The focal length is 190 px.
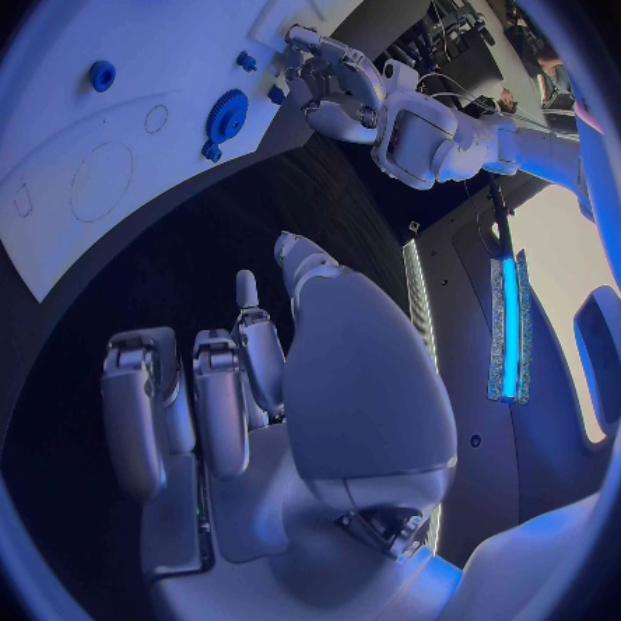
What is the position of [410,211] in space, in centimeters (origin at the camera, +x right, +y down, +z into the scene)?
(139.1, -108.6, 228.3)

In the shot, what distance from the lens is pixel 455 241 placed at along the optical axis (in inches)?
68.68

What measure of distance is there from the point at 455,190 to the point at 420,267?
3.073 feet

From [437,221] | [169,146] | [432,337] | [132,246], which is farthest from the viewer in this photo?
[437,221]

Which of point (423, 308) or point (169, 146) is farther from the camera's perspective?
point (423, 308)

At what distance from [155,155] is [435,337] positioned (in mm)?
1969

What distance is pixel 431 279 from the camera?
1883mm

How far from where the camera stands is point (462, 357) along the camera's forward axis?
4.069 ft

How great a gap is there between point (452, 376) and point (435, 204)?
178.5cm

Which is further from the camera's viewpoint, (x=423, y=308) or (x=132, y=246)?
(x=423, y=308)

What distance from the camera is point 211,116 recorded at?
154 mm

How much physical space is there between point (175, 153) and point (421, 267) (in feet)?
8.154

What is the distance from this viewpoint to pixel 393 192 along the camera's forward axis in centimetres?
222.5

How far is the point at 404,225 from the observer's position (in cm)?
243.5

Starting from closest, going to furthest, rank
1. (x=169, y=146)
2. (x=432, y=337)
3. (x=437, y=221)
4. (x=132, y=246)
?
(x=169, y=146), (x=132, y=246), (x=432, y=337), (x=437, y=221)

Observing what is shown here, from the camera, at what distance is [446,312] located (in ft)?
5.051

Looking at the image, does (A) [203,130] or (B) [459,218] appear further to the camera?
(B) [459,218]

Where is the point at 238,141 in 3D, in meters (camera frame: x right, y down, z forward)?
(-0.120, -0.232, 0.259)

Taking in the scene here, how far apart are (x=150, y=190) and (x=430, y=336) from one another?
1.998 metres

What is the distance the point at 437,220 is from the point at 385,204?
74.1 centimetres

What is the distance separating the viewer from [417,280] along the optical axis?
2.078 m

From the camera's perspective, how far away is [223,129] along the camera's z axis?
0.174 metres

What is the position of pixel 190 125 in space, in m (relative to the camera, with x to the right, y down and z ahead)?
(-0.128, -0.163, 0.142)
